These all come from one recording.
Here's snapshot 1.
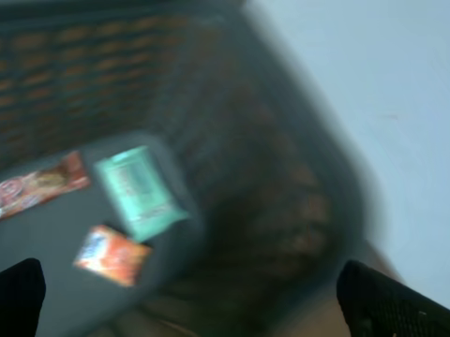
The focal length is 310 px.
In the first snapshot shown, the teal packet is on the left.
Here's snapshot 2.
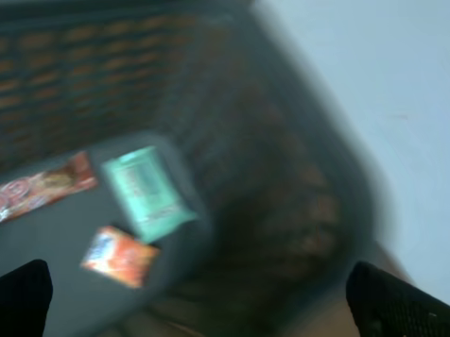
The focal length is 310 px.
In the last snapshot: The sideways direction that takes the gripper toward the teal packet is left.
